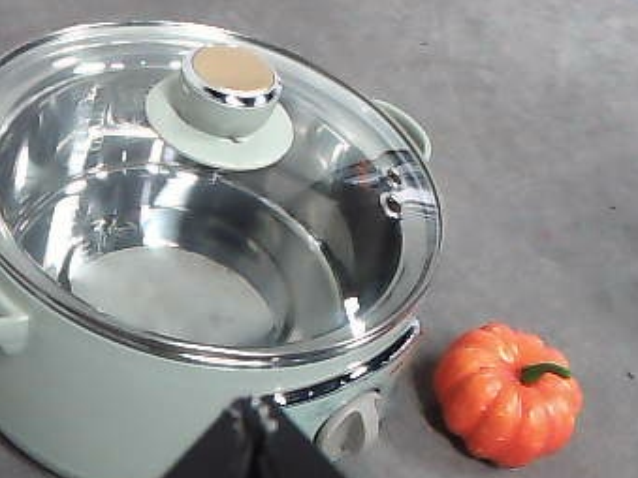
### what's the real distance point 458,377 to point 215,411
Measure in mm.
188 millimeters.

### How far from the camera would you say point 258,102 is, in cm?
37.4 centimeters.

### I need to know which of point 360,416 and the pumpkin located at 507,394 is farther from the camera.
The pumpkin located at 507,394.

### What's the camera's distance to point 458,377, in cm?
49.4 centimeters.

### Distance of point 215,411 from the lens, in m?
0.352 meters.

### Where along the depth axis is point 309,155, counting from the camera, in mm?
502 millimeters.

